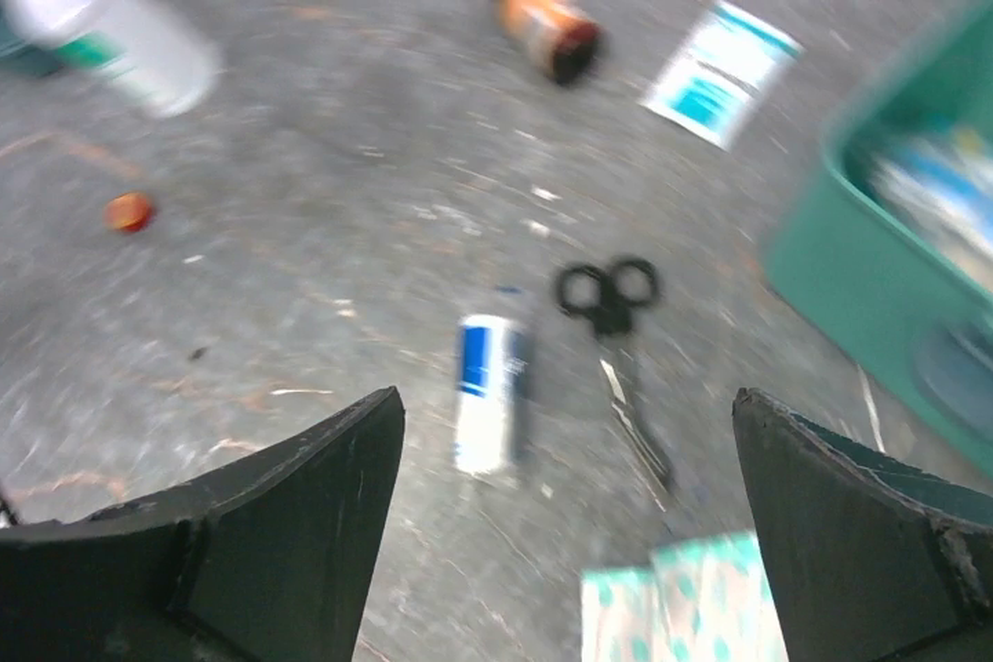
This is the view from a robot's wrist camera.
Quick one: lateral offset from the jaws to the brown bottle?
Left 0.6 inches
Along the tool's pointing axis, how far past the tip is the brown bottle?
Around 11.5 inches
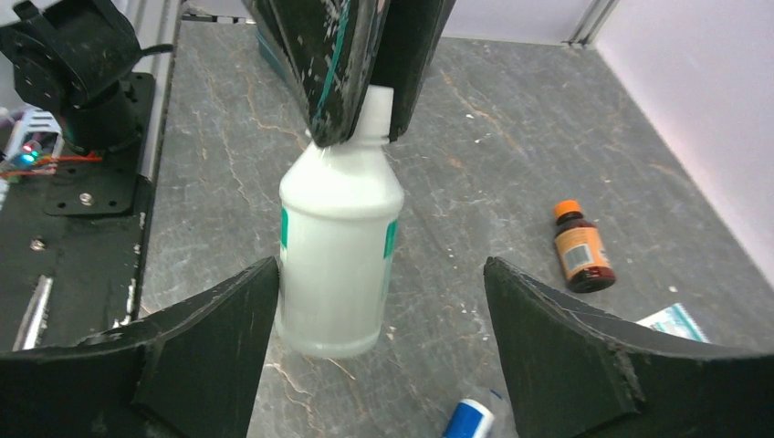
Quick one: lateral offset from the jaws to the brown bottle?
Right 8.1 inches
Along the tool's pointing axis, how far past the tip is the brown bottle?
Around 4.8 inches
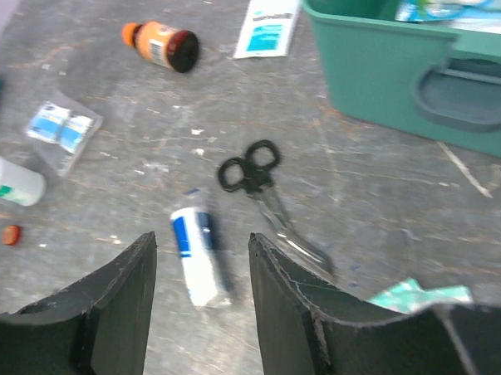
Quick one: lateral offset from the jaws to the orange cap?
Left 3.6 inches
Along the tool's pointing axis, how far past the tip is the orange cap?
Around 13.7 inches
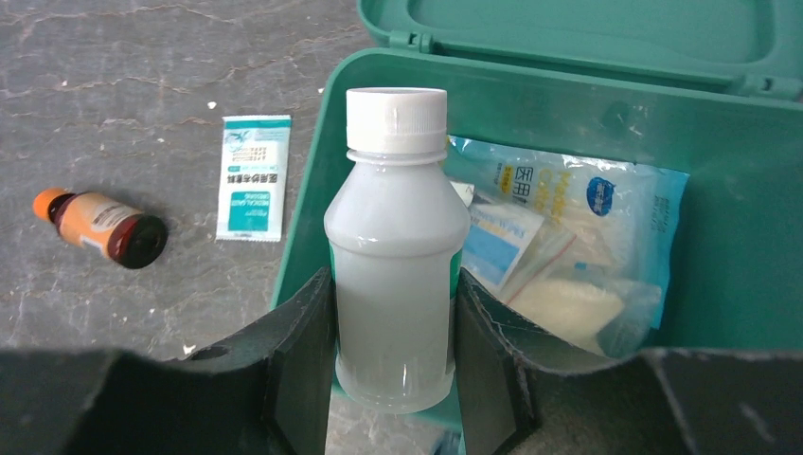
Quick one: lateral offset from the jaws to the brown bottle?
Left 8.9 inches
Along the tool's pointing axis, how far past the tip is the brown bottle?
Around 4.5 inches
